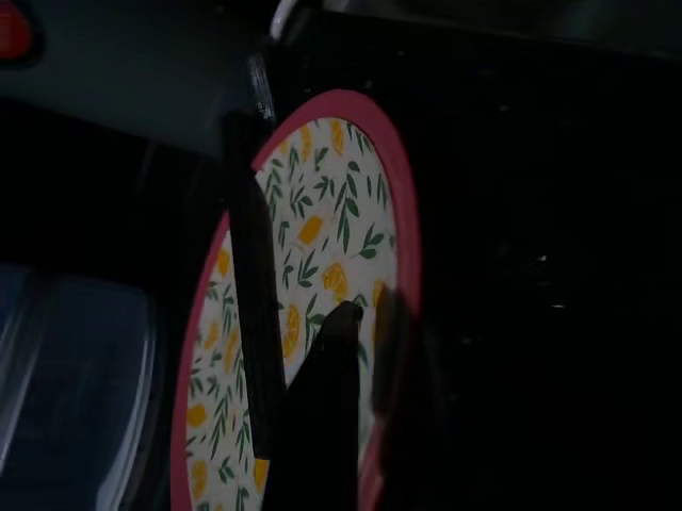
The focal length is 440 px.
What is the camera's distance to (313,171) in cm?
18.4

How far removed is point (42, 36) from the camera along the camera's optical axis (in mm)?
245

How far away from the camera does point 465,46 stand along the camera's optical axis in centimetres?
15.2

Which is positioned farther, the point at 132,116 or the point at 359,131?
the point at 132,116

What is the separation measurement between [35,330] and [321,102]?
0.289 meters

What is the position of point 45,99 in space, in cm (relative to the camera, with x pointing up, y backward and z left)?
(10.2, -28.0, 19.7)

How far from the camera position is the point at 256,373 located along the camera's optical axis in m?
0.174

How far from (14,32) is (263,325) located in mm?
223

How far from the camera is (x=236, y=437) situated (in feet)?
0.624

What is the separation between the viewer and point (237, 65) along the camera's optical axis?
0.291 m

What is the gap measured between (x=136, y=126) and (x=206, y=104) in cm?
5.6

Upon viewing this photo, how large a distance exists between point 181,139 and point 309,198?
0.195 meters

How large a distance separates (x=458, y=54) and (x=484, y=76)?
2.0cm

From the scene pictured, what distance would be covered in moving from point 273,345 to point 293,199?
0.213ft

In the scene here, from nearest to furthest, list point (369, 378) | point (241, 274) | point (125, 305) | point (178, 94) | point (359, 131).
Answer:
point (369, 378) < point (359, 131) < point (241, 274) < point (178, 94) < point (125, 305)

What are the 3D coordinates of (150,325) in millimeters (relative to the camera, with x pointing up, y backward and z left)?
(-61, -374, 169)

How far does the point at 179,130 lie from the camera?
0.319 m

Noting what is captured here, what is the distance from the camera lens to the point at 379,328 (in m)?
0.117

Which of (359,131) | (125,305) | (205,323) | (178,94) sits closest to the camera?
(359,131)

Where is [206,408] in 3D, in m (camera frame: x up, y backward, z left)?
(-0.077, -0.216, 0.070)

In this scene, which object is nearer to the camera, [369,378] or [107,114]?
[369,378]

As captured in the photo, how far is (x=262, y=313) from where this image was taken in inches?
7.28

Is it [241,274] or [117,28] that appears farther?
[117,28]
